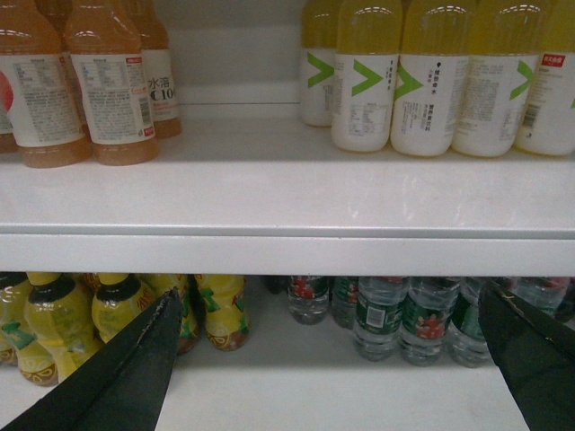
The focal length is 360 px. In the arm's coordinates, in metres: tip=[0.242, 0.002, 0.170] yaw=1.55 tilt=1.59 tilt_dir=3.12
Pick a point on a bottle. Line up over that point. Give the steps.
Bottle: at (370, 22)
Spot straight below the gripper: below the picture
Error right in the picture ~ 0.066 m
Error up in the picture ~ 0.314 m
Picture right, in the arm's axes = (cos(yaw), sin(yaw)) = (cos(1.55), sin(1.55)) = (0.021, 1.000)
Picture up, in the arm's axes = (-sin(yaw), cos(yaw)) = (-1.000, 0.021)
Move = error right * picture right + error up * picture up = 0.066 * (0.021, 1.000) + 0.314 * (-1.000, 0.021) = (-0.313, 0.073) m
New position = tip + move = (0.242, 0.002) + (-0.313, 0.073) = (-0.071, 0.075) m
Distance to move = sqrt((-0.313)**2 + 0.073**2) = 0.321 m
Lined up to begin with (within 0.02 m)? 0.321 >= 0.02, so no
